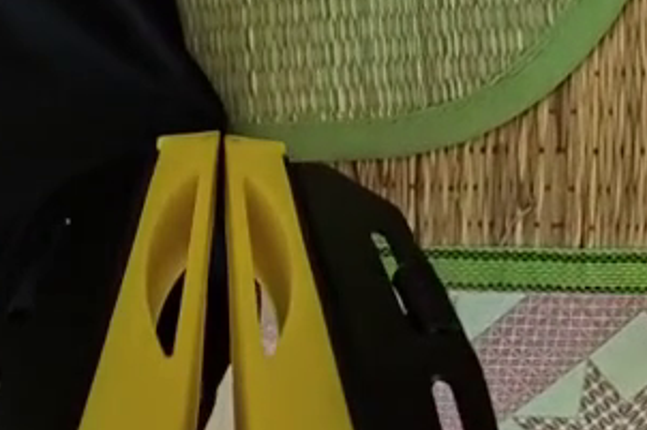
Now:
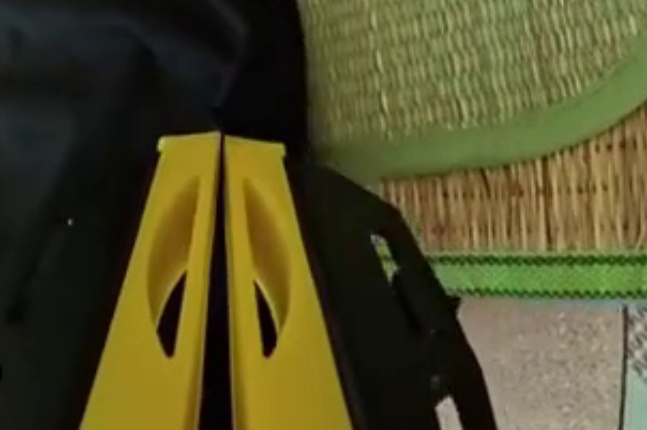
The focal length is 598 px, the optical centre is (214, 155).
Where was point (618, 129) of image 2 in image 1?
[493, 135]
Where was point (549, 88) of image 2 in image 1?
[431, 89]
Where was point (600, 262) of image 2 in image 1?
[465, 255]
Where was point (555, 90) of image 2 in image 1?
[437, 92]
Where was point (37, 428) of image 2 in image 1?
on the gripper
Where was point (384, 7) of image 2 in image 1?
out of view
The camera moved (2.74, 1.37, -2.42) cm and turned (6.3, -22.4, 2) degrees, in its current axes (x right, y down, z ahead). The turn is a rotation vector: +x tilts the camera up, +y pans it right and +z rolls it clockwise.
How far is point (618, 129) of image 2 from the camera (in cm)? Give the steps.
Match in image 1: (493, 135)
Lens distortion: too large to triangulate
Depth by eye ≈ 15.1 cm
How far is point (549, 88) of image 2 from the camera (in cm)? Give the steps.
Match in image 1: (431, 89)
Lens distortion: too large to triangulate
Depth by eye ≈ 16.2 cm
